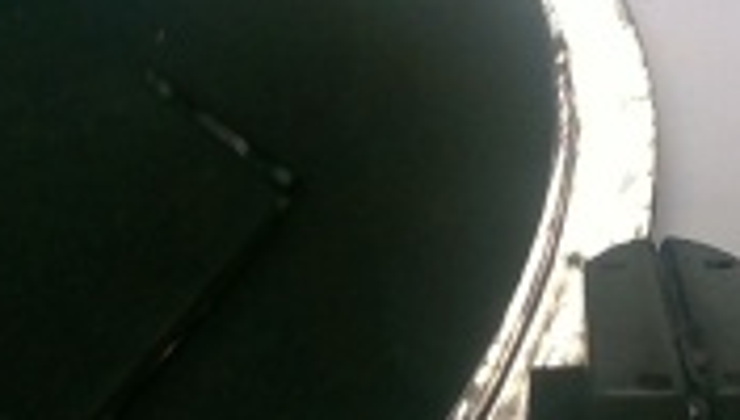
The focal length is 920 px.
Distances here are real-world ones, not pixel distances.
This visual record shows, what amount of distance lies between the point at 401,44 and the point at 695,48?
46 mm

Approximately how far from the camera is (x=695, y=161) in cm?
12.4

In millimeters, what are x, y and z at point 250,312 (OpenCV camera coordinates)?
(-12, 11, 103)

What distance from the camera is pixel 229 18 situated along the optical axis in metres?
0.134

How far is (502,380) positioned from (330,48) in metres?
0.055

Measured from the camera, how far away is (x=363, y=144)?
0.116 m

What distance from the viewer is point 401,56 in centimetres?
12.3

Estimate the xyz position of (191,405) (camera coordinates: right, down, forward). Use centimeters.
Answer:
(-1.8, 2.0, 9.9)

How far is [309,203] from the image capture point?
11.1 cm

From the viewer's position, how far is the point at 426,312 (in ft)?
0.322

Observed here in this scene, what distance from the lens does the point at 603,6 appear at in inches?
4.95

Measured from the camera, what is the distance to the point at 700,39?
0.442 feet

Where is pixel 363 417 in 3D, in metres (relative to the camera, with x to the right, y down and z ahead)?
(0.000, 0.021, 0.094)

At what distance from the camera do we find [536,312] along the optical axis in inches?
3.72

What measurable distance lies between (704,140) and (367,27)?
0.162 ft
